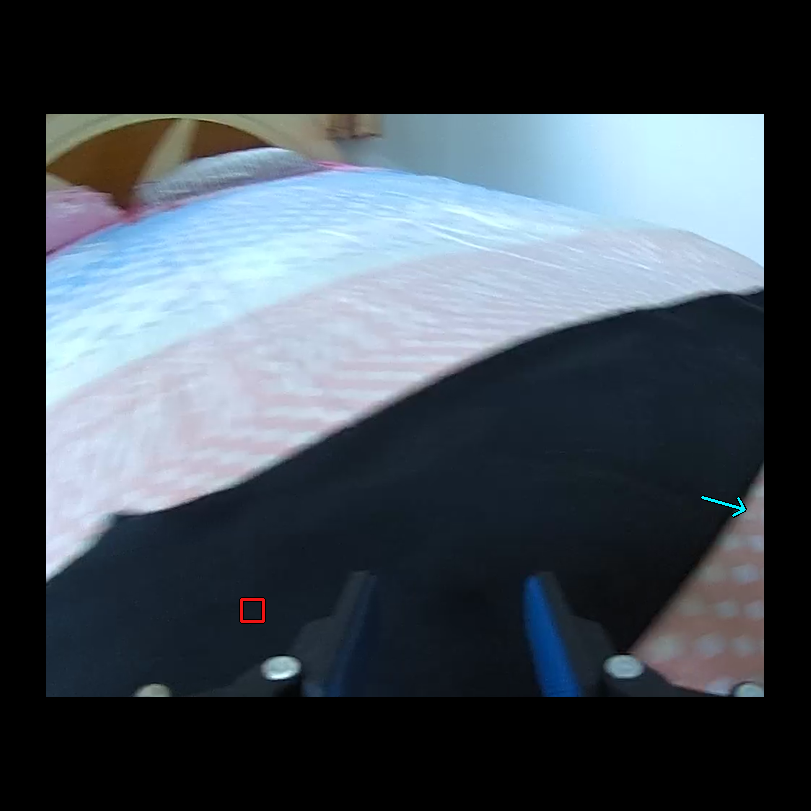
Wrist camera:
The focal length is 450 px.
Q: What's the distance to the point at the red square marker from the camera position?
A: Depth: 14.5 centimetres.
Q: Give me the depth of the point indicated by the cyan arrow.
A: It's roughly 17.3 centimetres from the lens.
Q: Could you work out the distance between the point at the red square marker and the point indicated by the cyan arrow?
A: roughly 23.6 centimetres
